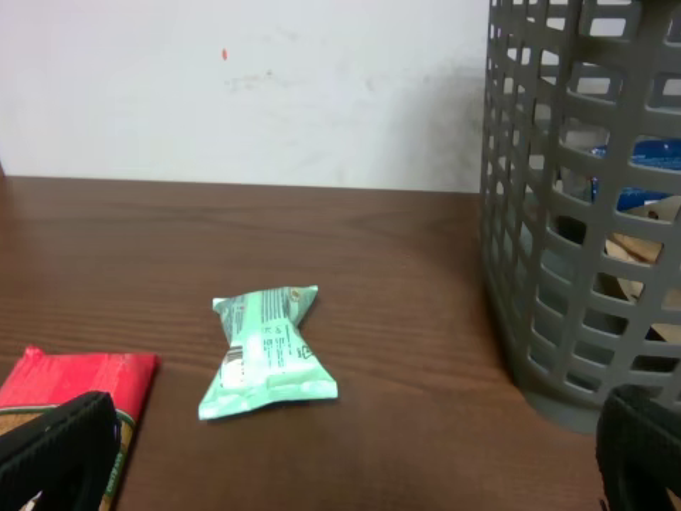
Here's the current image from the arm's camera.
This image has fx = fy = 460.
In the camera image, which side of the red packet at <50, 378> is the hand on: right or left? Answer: Right
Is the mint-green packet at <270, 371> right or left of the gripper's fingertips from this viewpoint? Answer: Left
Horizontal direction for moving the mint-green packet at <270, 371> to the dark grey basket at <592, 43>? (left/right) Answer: Right
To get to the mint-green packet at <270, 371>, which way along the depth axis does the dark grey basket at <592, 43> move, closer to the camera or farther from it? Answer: Farther
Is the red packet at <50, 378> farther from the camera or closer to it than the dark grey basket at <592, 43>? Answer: Farther
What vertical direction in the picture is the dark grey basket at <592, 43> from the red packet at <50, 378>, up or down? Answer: Up
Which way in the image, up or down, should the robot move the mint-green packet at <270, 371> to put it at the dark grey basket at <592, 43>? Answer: Up
